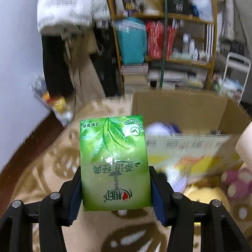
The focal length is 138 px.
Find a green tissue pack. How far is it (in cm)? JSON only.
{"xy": [115, 163], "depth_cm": 9.8}
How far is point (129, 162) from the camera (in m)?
0.098
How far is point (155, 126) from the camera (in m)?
0.275
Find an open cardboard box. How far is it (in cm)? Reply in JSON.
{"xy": [189, 114], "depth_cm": 31.1}
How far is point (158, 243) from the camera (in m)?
0.162
